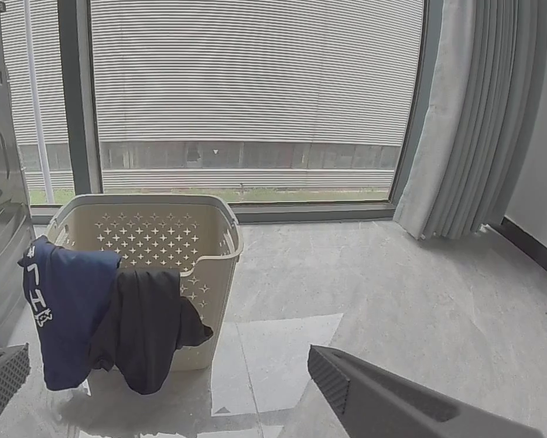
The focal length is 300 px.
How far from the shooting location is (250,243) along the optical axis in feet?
3.988

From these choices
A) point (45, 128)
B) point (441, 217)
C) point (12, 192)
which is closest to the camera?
point (12, 192)

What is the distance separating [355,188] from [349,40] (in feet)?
2.256

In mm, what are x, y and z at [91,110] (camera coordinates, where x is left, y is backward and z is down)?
(646, -933, -407)

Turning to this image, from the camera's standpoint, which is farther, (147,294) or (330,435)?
(330,435)

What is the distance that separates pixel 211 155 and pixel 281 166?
0.325 meters

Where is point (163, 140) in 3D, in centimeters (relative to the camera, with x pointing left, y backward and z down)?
(42.4, -113.1, -31.7)

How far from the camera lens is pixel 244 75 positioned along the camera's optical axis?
1.118m

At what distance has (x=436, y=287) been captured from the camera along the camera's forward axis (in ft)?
3.801

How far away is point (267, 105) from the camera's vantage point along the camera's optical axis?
1212 mm

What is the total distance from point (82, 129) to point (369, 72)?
120.4 centimetres

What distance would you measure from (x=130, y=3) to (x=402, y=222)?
57.44 inches

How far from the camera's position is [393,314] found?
996 mm

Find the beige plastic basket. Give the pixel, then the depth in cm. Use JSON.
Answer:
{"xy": [217, 275], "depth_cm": 53.4}

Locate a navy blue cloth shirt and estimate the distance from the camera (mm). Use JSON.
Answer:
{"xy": [63, 310], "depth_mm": 425}

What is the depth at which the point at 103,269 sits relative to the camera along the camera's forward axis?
43.9cm

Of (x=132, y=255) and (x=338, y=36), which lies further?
(x=338, y=36)

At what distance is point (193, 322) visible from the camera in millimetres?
503

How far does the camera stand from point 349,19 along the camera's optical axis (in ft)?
3.775
